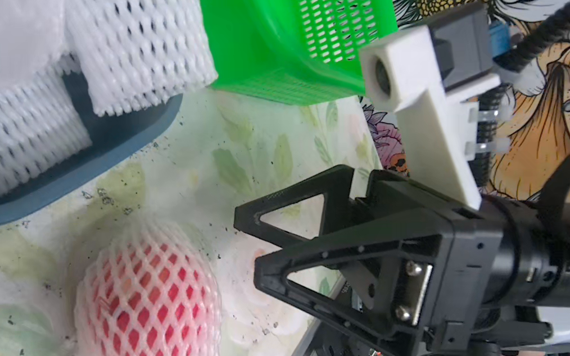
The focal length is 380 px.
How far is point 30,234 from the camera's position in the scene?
0.547 ft

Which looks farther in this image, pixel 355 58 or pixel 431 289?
pixel 355 58

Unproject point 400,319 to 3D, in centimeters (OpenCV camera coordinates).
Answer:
(5.3, 6.4, 19.2)

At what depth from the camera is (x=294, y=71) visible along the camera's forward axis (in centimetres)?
24.7

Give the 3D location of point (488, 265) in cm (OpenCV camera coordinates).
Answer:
(8.9, 3.9, 19.4)

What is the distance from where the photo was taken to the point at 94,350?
153 mm

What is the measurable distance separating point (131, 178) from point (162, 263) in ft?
0.28

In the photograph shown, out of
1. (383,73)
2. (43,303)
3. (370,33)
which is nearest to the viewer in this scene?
(43,303)

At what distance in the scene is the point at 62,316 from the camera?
6.68 inches

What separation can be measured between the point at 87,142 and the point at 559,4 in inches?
23.63

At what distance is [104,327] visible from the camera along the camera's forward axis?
0.15 m

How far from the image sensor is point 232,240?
29.5 centimetres

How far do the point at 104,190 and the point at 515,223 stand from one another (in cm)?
22.5

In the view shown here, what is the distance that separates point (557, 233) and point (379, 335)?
0.369 ft

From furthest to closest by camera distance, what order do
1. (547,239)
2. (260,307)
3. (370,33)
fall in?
(370,33) > (260,307) > (547,239)

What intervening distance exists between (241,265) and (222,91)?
5.56 inches

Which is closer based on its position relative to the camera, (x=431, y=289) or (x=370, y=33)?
(x=431, y=289)

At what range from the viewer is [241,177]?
12.80 inches

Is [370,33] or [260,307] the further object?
[370,33]

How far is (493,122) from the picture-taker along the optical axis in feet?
0.75

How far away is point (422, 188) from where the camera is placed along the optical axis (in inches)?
9.07

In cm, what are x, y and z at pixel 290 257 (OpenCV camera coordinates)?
(0.1, 3.6, 18.6)

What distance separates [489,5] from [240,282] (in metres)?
0.51
